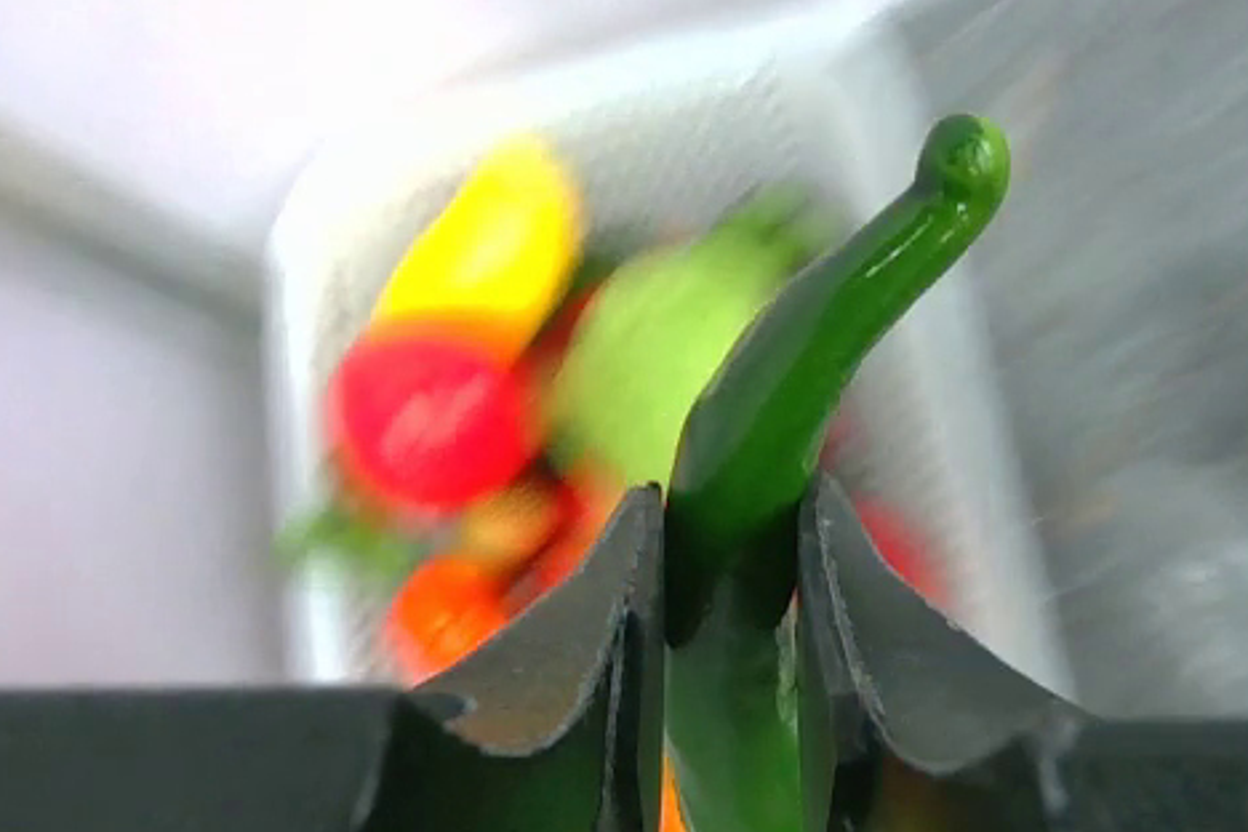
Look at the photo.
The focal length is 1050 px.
The depth at the long green chili at pixel (761, 420) is 128 mm.
Measured across, the red fruit at pixel (433, 425) comes to 78 mm.
The direct distance between the long green chili at pixel (761, 420) and the white basket at pixel (670, 126) works out to 329 mm.
